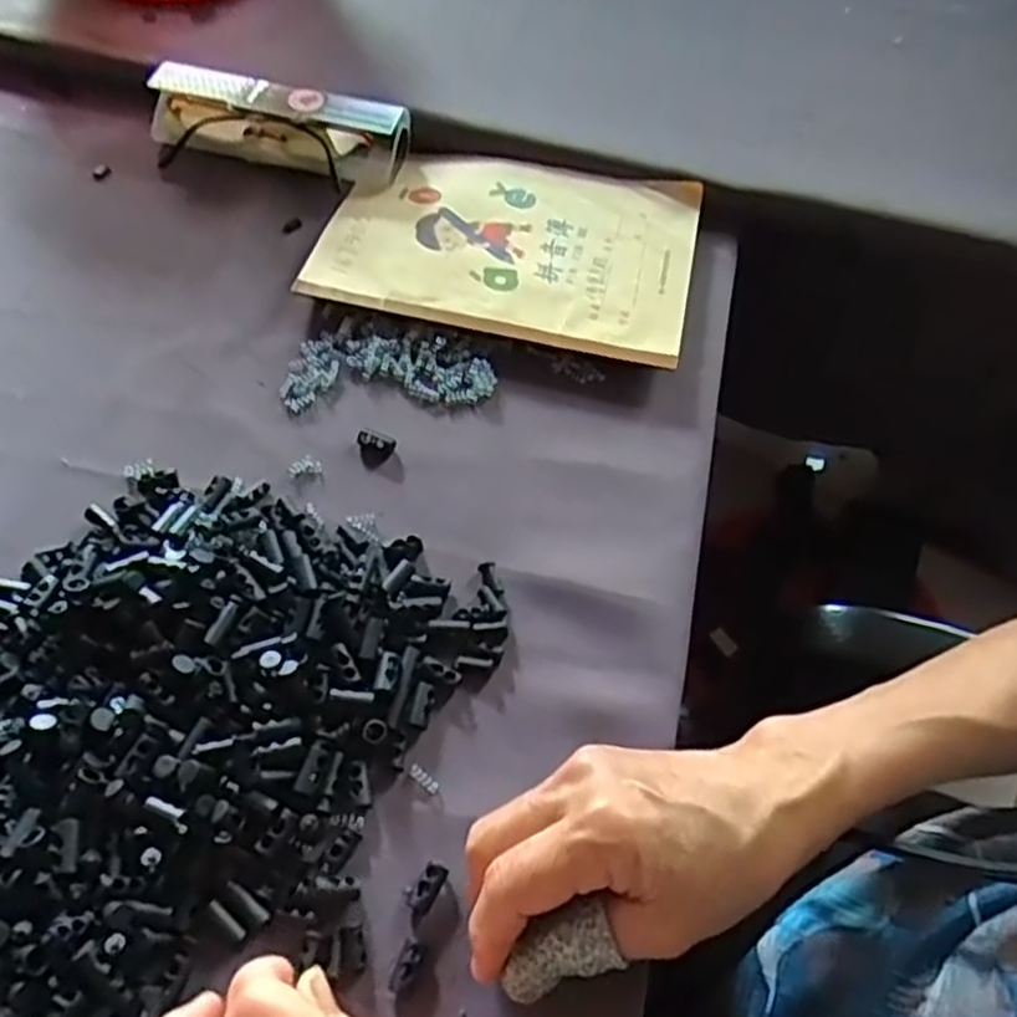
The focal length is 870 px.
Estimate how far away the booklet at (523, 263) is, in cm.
49.0
